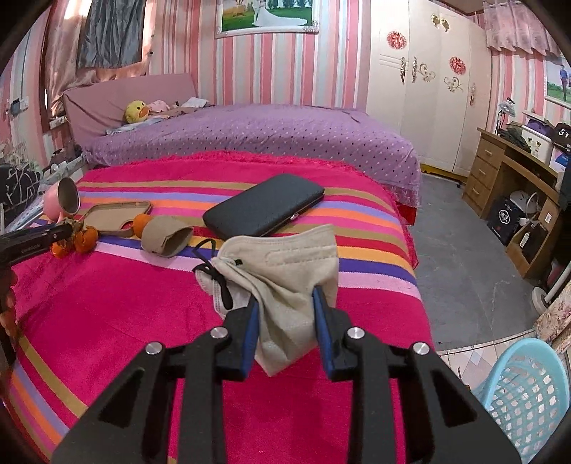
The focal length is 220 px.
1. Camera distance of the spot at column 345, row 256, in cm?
21.3
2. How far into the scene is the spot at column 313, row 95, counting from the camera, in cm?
235.7
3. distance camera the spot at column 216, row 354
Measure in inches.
2.6
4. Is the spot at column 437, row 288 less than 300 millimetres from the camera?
no
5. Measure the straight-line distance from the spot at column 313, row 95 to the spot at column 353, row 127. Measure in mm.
1863
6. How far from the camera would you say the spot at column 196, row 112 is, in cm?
172.0
